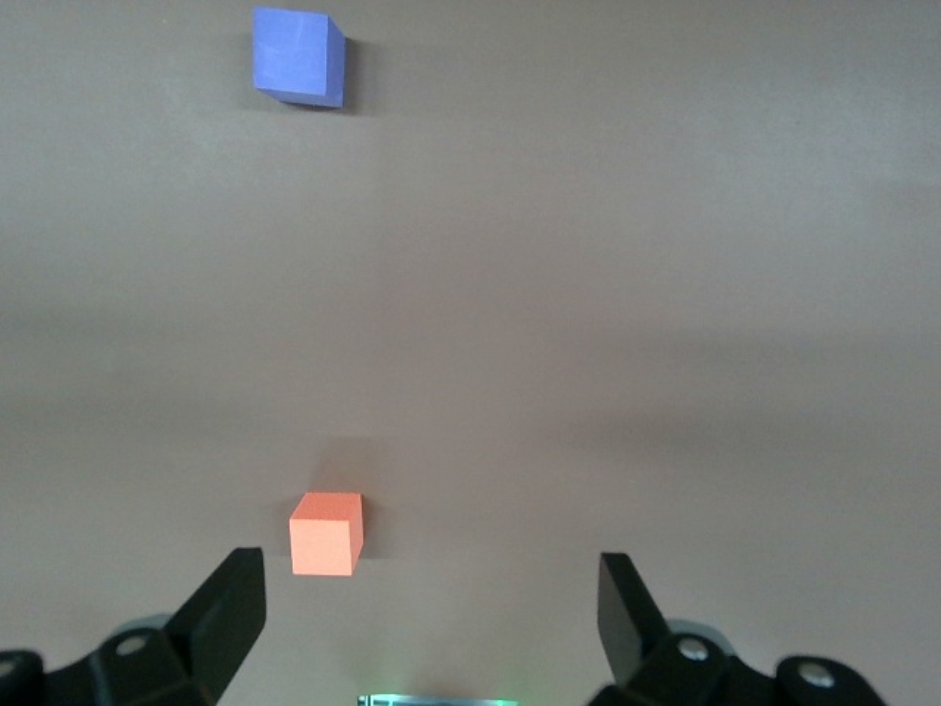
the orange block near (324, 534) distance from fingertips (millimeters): 441
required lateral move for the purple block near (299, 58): left
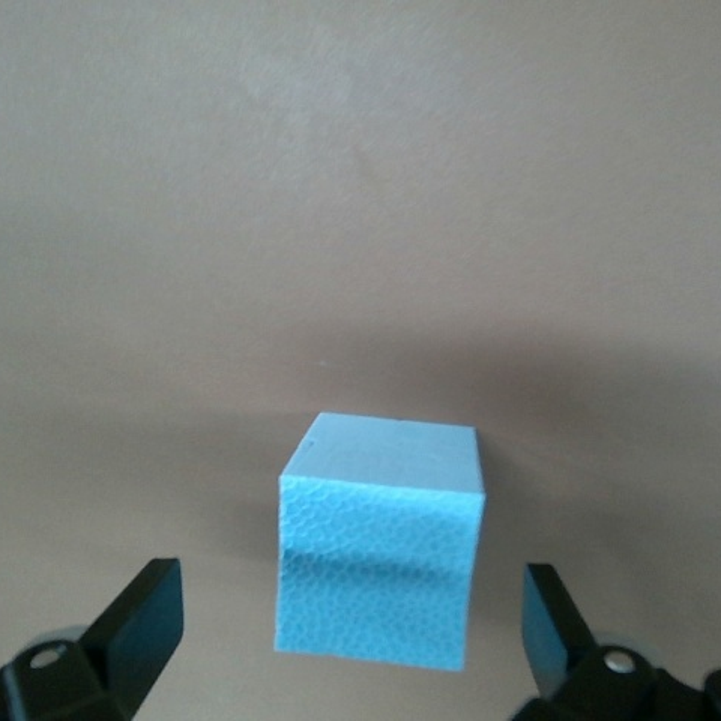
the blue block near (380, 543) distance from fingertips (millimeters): 12
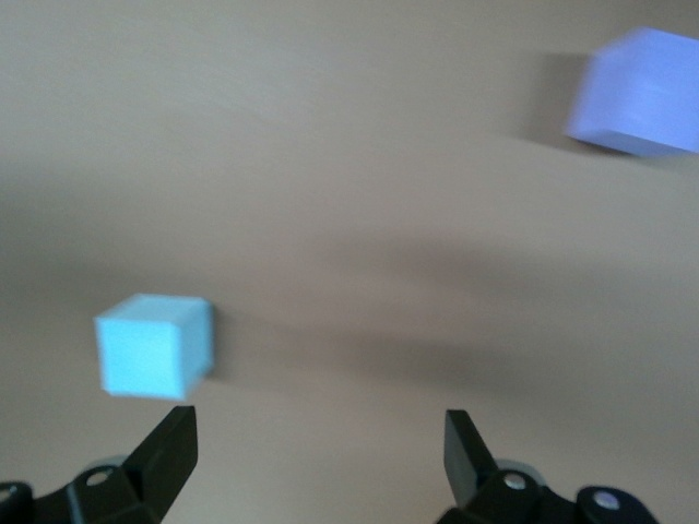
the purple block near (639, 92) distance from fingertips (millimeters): 267
